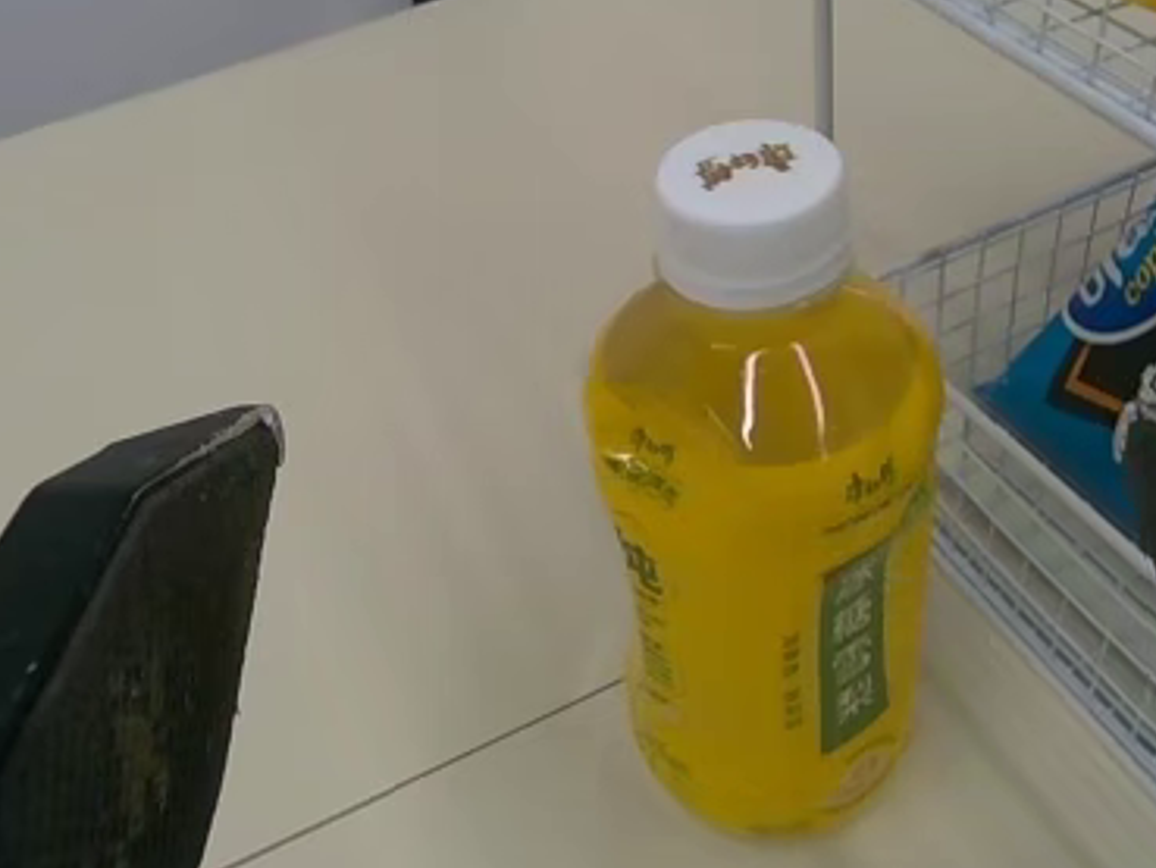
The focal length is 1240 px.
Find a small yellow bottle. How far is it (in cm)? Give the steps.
Position in the image: (769, 484)
Edges: (594, 461), (931, 491)
Size in pixels = √((931 - 594)² + (491 - 461)²) = 338 px
Physical size ≈ 5.7 cm
Distance = focal length × physical size / size in pixels = 1240 × 5.7 / 338 = 20.9 cm
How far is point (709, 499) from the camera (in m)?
0.20
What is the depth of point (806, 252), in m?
0.18
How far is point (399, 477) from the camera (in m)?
0.36
